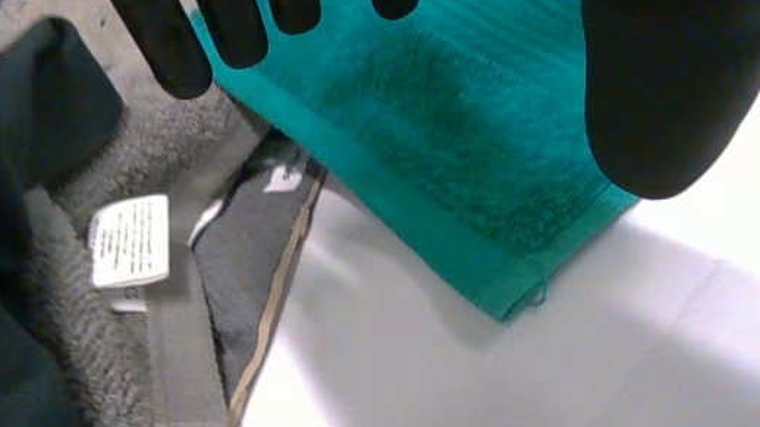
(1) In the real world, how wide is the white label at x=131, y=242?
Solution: 1.1 inches
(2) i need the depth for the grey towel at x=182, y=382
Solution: 6.6 inches
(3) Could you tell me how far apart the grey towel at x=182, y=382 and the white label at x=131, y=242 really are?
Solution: 2.0 inches
